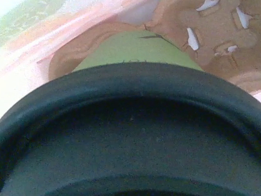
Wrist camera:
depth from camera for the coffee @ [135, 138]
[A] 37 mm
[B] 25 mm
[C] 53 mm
C
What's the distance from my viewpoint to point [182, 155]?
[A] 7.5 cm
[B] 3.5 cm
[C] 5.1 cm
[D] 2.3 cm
C
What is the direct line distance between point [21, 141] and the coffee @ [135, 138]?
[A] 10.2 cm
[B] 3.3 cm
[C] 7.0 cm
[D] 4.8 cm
B
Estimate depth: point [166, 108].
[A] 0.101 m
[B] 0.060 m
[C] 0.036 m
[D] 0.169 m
B
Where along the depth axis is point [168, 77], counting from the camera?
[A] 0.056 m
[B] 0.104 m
A
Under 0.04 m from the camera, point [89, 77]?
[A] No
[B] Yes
A
